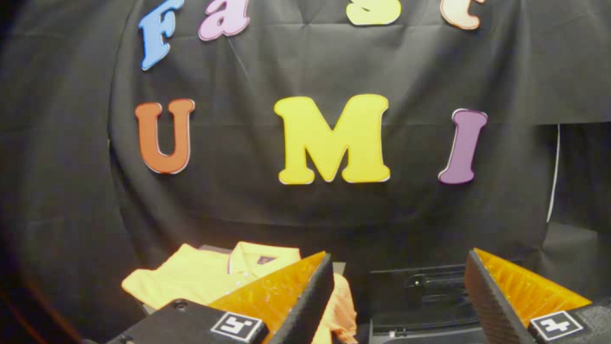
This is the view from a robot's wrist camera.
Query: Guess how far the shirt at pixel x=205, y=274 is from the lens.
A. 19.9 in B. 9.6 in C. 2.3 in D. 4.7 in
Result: A
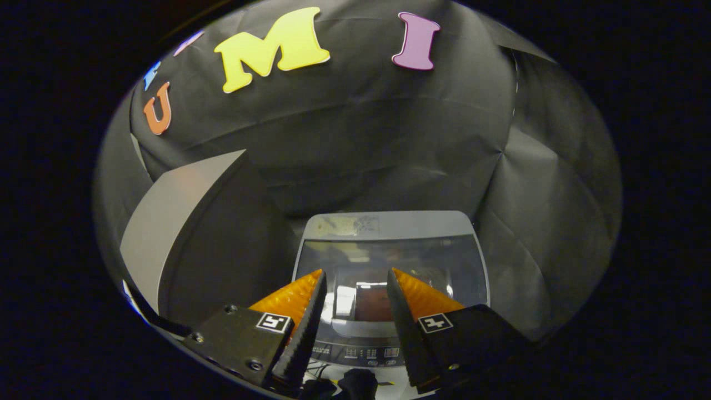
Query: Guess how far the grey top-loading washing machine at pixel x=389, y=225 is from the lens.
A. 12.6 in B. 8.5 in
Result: A
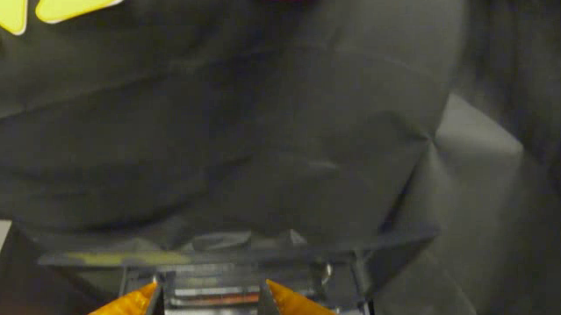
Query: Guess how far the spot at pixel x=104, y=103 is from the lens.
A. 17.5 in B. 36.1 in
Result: A
